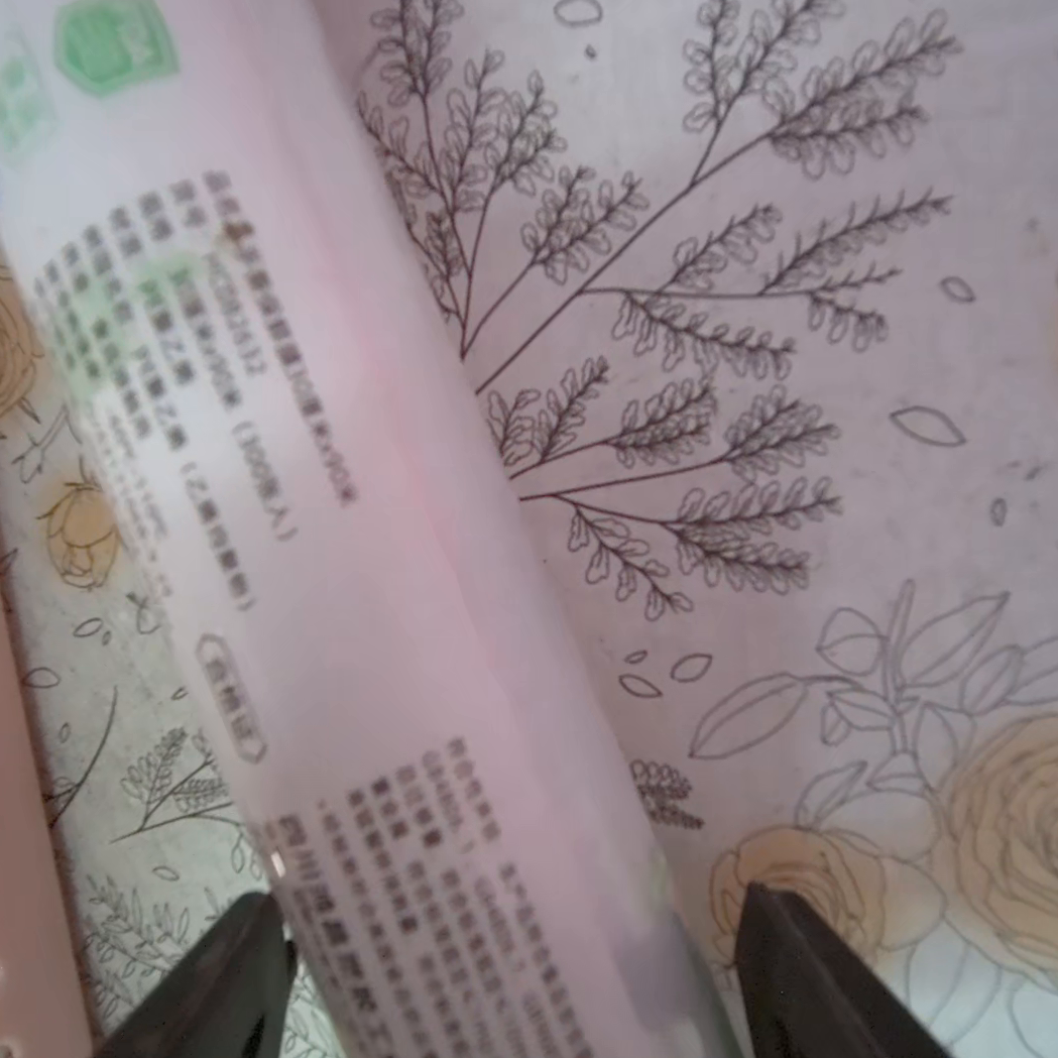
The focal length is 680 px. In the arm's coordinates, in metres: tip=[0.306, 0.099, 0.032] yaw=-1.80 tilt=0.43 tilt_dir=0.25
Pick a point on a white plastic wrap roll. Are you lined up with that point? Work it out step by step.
White plastic wrap roll: pixel (140, 95)
Where the gripper would land: (541, 851)
Error right in the image ≈ -0.041 m
Error up in the image ≈ 0.100 m
Image right, in the arm's axes = (cos(yaw), sin(yaw)) = (cos(-1.80), sin(-1.80)) = (-0.227, -0.974)
Image up, in the arm's axes = (-sin(yaw), cos(yaw)) = (0.974, -0.227)
Move = error right · image right + error up · image up = -0.041 · (-0.227, -0.974) + 0.100 · (0.974, -0.227) = (0.107, 0.017) m
Goal = tip + move = (0.306, 0.099) + (0.107, 0.017) = (0.413, 0.116) m
Distance to move = √(0.107² + 0.017²) = 0.108 m
Lined up (within 0.02 m)? 0.108 ≥ 0.02, so no
